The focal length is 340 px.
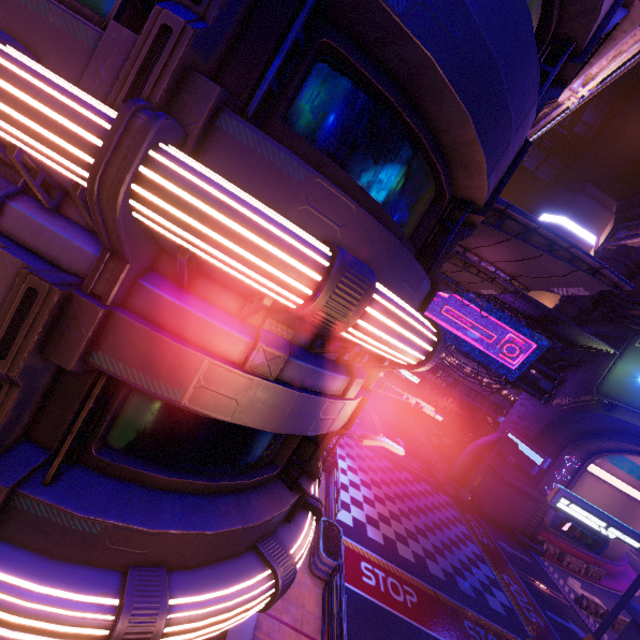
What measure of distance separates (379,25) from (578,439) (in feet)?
110

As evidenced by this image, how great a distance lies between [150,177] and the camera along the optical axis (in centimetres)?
298

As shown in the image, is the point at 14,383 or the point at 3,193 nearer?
the point at 14,383

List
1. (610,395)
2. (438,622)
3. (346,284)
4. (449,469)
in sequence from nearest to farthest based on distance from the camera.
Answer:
(346,284) → (438,622) → (610,395) → (449,469)

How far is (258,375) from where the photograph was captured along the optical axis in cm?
427

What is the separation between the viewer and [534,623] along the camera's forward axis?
17.6m

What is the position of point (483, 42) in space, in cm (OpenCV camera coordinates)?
(186, -315, 396)

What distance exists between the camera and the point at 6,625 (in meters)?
3.46

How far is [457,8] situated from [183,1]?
2772 millimetres

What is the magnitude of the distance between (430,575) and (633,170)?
87032mm

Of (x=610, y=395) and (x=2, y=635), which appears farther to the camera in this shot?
(x=610, y=395)

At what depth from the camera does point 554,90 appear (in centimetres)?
653

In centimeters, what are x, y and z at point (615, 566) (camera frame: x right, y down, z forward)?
(2822, 2354, 3173)

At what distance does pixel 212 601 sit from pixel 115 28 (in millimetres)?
6650

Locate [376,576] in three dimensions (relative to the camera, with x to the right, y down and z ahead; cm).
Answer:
(241, 1095, 1435)

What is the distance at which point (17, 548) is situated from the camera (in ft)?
12.9

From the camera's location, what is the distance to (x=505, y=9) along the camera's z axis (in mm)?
3934

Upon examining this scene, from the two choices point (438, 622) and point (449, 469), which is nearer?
point (438, 622)

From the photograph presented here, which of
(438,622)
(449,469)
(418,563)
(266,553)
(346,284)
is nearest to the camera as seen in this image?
(346,284)

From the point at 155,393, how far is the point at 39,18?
3.87m

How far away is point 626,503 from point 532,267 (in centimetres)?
3464

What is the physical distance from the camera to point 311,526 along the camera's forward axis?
23.4 feet

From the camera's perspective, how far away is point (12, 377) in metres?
3.46
